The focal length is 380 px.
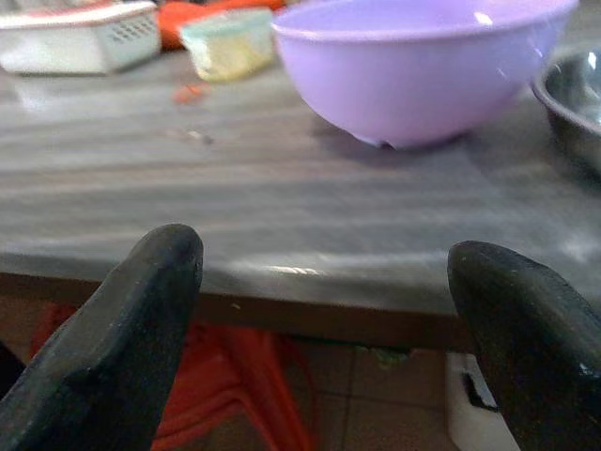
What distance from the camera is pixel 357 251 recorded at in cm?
14.3

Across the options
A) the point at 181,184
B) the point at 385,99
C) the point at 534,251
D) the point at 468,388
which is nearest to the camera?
the point at 534,251

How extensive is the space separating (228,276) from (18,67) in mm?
518

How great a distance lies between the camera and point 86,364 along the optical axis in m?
0.06

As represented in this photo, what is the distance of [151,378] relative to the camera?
6.8 cm

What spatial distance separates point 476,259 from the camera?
0.291ft

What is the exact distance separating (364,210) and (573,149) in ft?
0.30

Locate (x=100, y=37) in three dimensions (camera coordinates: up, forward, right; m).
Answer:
(0.198, 0.407, -0.216)

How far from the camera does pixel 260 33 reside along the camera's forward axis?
339 mm

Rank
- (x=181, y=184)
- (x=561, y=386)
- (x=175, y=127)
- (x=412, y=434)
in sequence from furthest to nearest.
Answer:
(x=412, y=434), (x=175, y=127), (x=181, y=184), (x=561, y=386)

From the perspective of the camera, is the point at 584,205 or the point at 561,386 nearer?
the point at 561,386

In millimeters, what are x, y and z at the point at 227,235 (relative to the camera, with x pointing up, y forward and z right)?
(-5, 160, -31)

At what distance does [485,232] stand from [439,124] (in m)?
0.06

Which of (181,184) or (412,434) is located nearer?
(181,184)

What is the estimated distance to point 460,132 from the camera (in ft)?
0.60

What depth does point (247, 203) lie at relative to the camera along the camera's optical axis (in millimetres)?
177

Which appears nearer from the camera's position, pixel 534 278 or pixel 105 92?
pixel 534 278

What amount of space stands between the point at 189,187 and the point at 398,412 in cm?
80.0

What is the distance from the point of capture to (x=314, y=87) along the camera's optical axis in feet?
0.61

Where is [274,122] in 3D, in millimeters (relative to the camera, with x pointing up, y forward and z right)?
(66, 251, -18)

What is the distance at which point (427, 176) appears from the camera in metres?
0.18

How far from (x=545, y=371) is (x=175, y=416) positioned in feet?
1.51

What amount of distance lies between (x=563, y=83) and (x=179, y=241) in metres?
0.19
